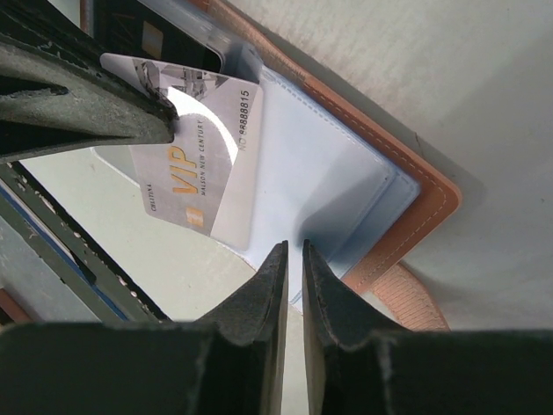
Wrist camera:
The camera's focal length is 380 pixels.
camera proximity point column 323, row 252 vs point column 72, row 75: Point column 72, row 75
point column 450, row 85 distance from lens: 3.7 inches
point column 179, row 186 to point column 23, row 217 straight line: 11.0 inches
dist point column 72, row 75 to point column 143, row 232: 5.5 inches
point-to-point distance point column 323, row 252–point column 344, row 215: 0.9 inches
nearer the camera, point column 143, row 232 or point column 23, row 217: Point column 143, row 232
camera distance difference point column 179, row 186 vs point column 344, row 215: 1.5 inches
